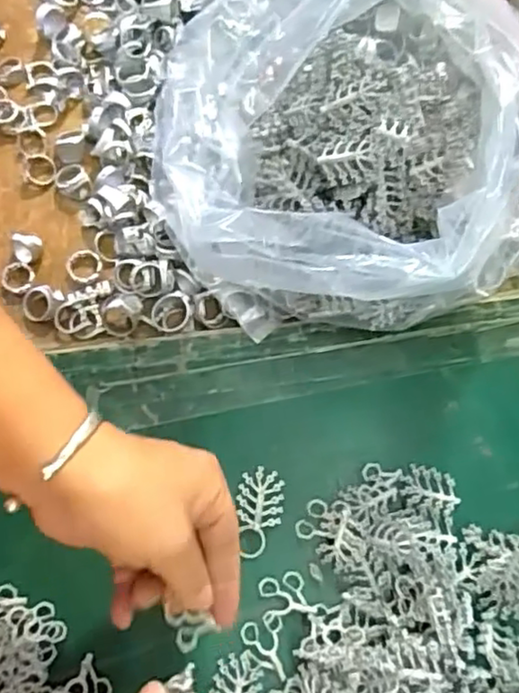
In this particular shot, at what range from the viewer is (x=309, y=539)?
39.3cm

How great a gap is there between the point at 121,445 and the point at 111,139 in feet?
0.87

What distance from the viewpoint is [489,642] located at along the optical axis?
367 millimetres

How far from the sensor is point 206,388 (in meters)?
0.42

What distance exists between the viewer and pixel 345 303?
40.1cm

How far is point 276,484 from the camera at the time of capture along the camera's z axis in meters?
0.40

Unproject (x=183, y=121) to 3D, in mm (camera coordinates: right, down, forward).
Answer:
(-45, -131, 373)

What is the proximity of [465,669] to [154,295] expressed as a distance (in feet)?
0.94

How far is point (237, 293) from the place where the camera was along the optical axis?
43.2 centimetres

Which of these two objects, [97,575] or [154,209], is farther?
[154,209]

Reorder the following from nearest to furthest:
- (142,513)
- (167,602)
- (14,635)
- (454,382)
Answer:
(142,513), (167,602), (14,635), (454,382)

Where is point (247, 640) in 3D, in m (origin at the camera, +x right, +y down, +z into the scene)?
(-0.007, 0.170, 0.380)

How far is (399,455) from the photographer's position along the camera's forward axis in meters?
0.41

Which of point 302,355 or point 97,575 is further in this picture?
point 302,355

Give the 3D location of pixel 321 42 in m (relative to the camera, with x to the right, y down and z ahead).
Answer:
(0.033, -0.164, 0.351)

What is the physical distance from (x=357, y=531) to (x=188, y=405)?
0.421ft

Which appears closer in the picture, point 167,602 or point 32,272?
point 167,602

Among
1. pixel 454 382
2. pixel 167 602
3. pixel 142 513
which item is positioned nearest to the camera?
pixel 142 513

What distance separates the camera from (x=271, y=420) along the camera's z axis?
413 mm

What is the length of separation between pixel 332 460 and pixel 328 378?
0.05 m

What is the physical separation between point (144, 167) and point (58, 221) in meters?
0.07

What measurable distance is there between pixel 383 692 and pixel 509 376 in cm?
20.2

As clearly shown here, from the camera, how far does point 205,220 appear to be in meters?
0.35
